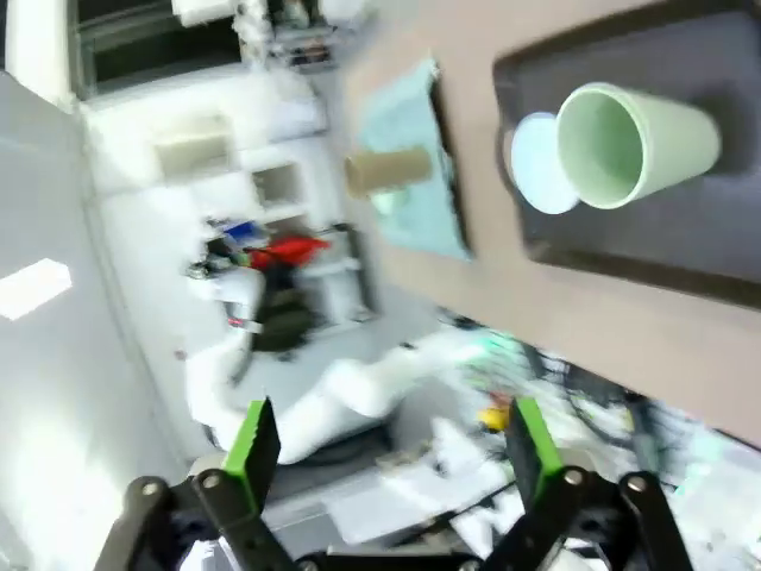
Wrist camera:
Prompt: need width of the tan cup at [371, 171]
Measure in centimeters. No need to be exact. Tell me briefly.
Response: The tan cup at [371, 171]: about 7 centimeters.

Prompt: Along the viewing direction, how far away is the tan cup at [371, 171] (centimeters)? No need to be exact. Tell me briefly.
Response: 74 centimeters, roughly.

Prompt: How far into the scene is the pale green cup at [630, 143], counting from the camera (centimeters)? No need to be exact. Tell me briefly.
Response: 31 centimeters or so.

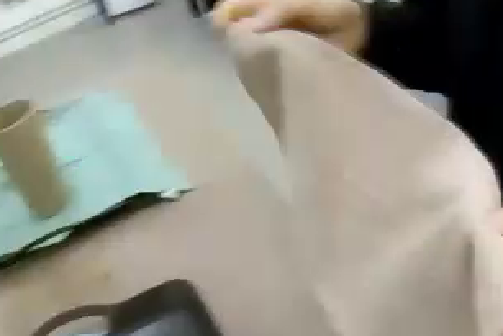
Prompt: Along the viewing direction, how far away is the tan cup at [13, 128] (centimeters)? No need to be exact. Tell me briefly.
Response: 73 centimeters, roughly.

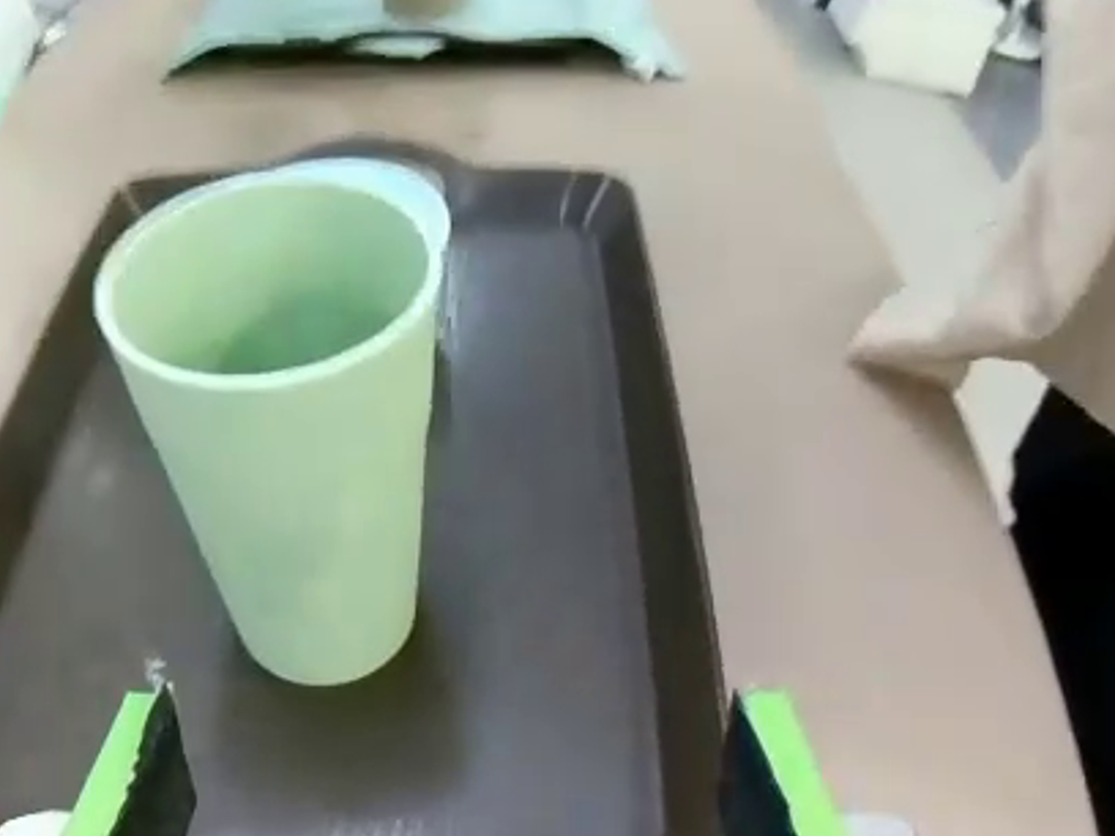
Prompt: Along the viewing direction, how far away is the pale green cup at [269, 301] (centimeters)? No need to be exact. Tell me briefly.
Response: 30 centimeters, roughly.

